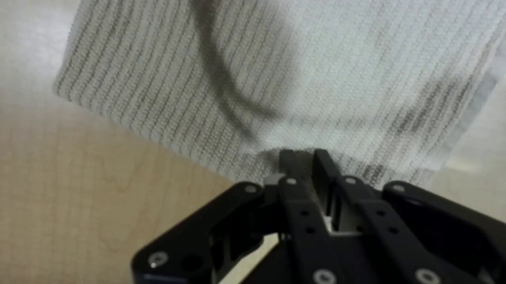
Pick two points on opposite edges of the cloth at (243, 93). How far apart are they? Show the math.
True size ~ 25.1 cm
Edge pixels: (57, 93), (488, 93)
Apparent size = 488 - 57 = 431 px
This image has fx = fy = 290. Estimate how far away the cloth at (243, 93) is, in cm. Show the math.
Distance from the camera = focal length * true size / apparent size = 290 * 25.1 / 431 = 16.9 cm
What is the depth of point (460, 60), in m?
0.159
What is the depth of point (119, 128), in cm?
18.8
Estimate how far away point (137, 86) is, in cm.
16.9
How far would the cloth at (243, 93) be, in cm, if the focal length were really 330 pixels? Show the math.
Distance from the camera = focal length * true size / apparent size = 330 * 25.1 / 431 = 19.2 cm
